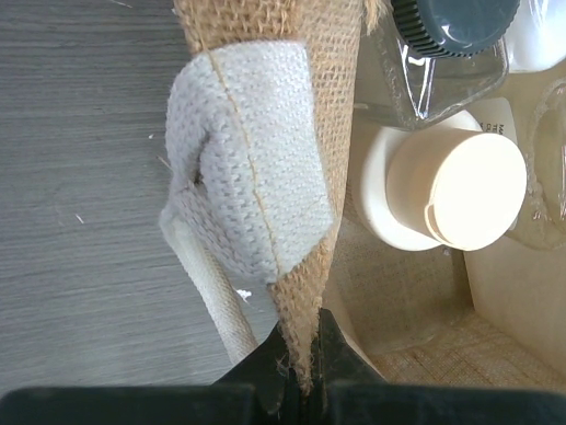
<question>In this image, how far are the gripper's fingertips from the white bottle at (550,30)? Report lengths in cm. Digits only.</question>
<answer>12.6</answer>
